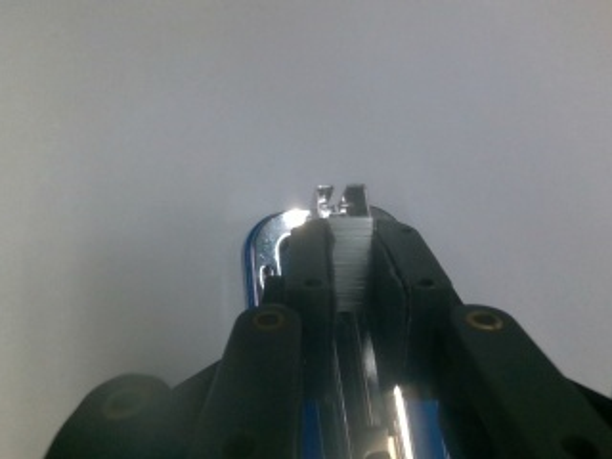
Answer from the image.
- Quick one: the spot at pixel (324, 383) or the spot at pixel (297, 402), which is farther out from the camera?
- the spot at pixel (324, 383)
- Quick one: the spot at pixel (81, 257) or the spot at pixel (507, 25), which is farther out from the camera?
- the spot at pixel (507, 25)
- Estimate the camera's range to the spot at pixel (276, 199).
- about 6.3 inches
